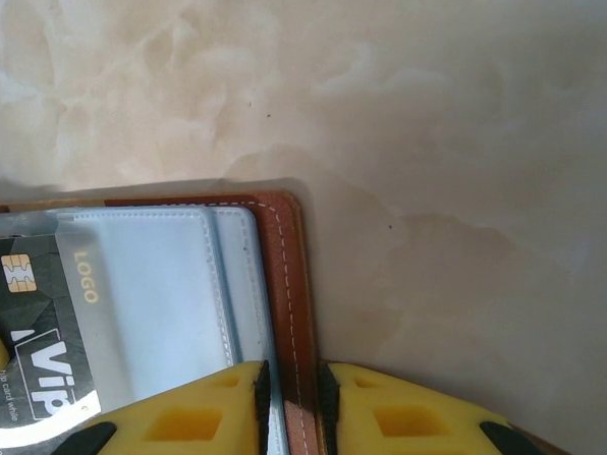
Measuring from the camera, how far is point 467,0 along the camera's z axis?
0.063 meters

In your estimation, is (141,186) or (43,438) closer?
(141,186)

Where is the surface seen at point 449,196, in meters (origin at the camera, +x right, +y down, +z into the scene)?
(0.026, -0.005, 0.071)

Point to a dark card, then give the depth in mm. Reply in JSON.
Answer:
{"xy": [16, 317], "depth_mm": 117}

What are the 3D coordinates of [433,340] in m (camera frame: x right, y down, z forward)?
(0.026, 0.022, 0.080)

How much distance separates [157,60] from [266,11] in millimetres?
30

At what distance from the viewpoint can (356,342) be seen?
3.44 inches

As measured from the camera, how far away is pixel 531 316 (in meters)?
0.071

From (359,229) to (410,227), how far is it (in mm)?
10

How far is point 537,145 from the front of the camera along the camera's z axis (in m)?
0.064

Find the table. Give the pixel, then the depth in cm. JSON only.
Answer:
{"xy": [429, 123], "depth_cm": 7.0}

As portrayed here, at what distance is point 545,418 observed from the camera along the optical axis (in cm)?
7.4

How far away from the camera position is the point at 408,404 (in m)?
0.070

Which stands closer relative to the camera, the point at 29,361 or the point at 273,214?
the point at 273,214

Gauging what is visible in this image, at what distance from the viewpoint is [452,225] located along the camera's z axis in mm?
72

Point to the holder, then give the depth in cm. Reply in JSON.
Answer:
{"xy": [285, 256], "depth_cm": 8.6}

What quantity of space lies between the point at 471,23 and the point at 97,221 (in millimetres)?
94

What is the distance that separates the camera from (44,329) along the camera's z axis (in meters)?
0.117

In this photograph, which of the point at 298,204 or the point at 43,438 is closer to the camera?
the point at 298,204

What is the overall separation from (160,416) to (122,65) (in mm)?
80
